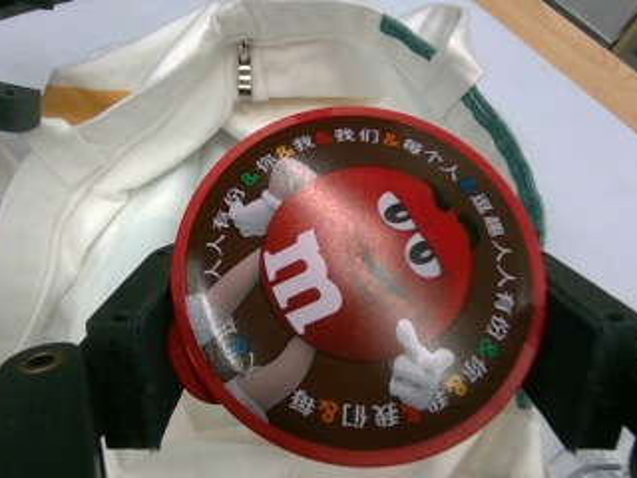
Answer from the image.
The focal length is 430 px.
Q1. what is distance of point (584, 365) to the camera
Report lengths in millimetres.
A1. 67 millimeters

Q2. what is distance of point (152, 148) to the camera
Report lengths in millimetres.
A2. 246 millimeters

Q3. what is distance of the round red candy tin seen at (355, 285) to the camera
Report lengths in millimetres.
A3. 72 millimeters

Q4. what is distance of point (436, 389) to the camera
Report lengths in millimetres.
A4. 68 millimeters

